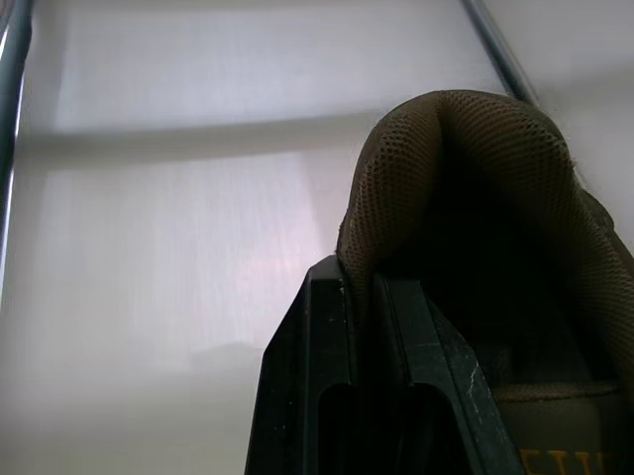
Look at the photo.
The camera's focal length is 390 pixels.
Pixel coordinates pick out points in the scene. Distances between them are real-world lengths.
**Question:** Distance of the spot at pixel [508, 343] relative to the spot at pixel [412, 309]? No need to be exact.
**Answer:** Just about 4 centimetres.

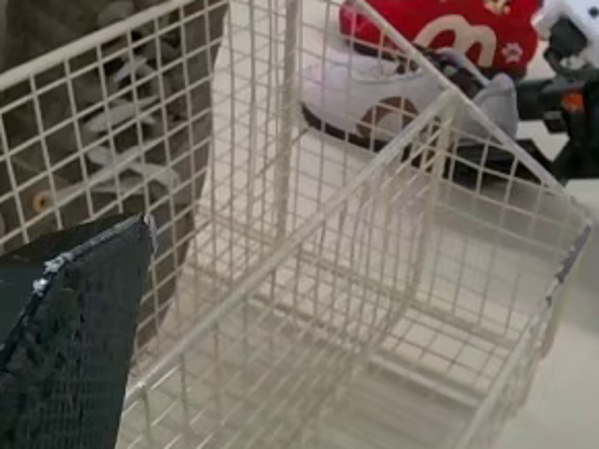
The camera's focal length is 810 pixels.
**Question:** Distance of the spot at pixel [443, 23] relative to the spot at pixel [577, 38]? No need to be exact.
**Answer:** Just about 18 centimetres.

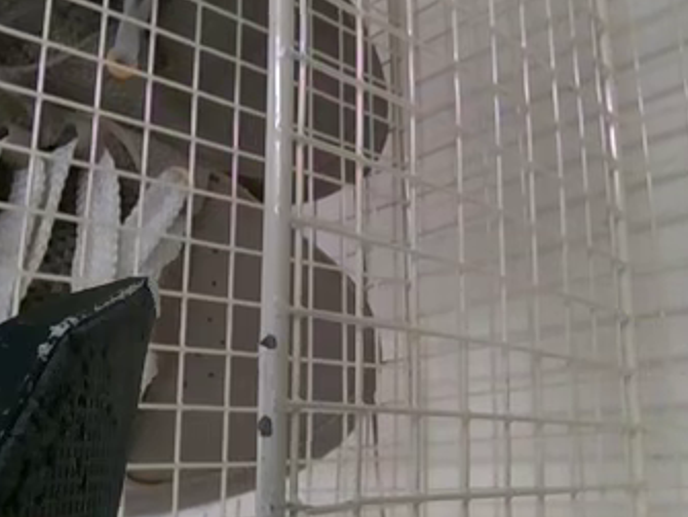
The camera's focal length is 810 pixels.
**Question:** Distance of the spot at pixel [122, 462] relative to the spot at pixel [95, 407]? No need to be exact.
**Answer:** Just about 1 centimetre.

